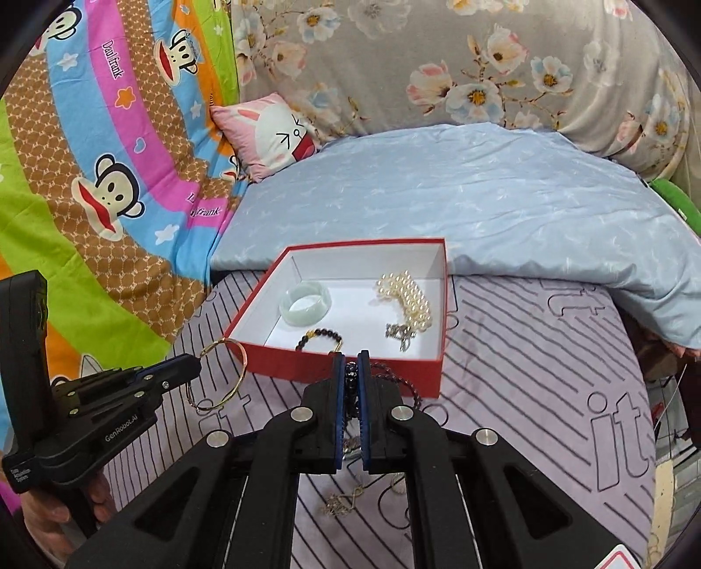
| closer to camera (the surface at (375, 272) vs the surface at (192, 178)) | The surface at (375, 272). |
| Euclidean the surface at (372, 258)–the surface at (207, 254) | 13.9 in. |
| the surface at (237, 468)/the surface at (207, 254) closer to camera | The surface at (237, 468). |
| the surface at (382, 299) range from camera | 14.1 in. |
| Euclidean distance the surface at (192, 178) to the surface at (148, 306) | 15.5 in. |
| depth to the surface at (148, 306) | 17.0 in. |
